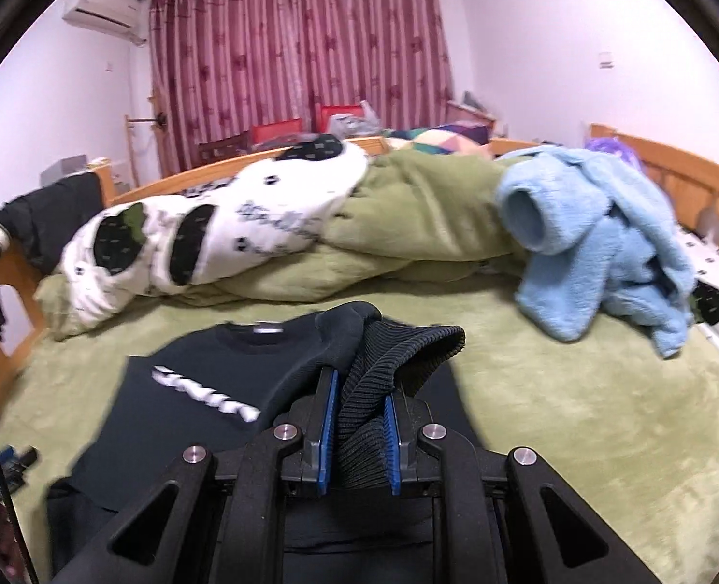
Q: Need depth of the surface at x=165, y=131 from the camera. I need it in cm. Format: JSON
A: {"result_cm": 177.2}
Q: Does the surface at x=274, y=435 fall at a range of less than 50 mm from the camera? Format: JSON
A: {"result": false}
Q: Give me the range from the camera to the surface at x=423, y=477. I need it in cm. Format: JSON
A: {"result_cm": 6.6}
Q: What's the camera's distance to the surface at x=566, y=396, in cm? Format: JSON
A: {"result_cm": 29.2}
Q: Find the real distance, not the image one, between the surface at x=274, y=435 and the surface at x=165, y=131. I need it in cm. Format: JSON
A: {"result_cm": 266.6}
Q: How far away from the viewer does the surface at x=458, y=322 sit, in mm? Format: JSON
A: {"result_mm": 453}
